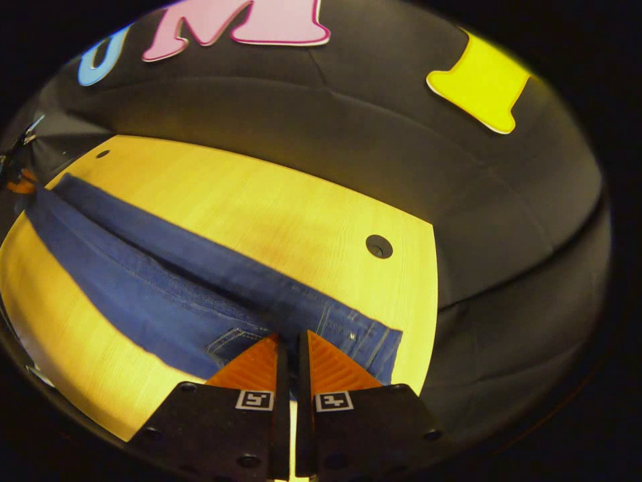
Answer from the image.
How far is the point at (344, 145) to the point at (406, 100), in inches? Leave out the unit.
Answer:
6.0
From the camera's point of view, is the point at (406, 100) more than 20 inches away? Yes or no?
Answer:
no
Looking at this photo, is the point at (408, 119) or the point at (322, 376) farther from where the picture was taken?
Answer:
point at (408, 119)
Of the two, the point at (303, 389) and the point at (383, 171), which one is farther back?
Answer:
point at (383, 171)
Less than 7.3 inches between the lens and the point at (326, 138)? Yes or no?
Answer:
no
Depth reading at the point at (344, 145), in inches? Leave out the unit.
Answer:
13.8
